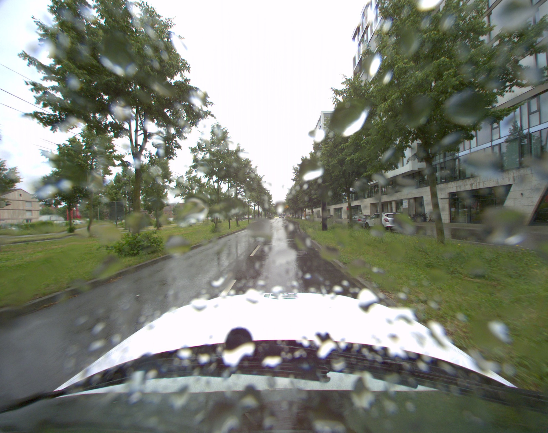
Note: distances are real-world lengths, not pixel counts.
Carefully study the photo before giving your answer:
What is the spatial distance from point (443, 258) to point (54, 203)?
40.4 metres

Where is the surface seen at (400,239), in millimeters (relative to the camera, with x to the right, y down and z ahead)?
(5697, 1027, 9125)

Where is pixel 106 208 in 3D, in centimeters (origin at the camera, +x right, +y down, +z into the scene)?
(-3076, -152, 3834)

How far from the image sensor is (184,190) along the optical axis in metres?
39.3

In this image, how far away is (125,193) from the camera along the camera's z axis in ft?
126

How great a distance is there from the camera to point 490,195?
2248cm

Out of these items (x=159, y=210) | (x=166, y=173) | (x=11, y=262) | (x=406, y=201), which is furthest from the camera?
(x=159, y=210)

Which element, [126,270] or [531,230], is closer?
[126,270]

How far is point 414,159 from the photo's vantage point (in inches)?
303

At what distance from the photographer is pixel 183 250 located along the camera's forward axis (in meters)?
9.18

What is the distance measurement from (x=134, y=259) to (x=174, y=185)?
35.0 meters

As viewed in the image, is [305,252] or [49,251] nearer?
[305,252]

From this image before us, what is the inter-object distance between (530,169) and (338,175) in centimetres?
1425

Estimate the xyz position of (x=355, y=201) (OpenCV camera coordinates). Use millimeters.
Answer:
(20578, -3693, 51060)

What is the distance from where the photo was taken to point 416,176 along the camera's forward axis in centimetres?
3122

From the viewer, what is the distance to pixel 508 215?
16.9m

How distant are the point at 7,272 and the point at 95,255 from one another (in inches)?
103

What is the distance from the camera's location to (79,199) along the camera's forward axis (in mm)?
30312

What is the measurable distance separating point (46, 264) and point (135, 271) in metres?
3.25

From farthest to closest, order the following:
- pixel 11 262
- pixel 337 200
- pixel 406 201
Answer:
pixel 406 201 > pixel 337 200 > pixel 11 262

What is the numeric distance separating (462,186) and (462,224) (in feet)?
15.3

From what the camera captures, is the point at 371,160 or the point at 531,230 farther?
the point at 531,230

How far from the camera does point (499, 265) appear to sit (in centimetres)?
398
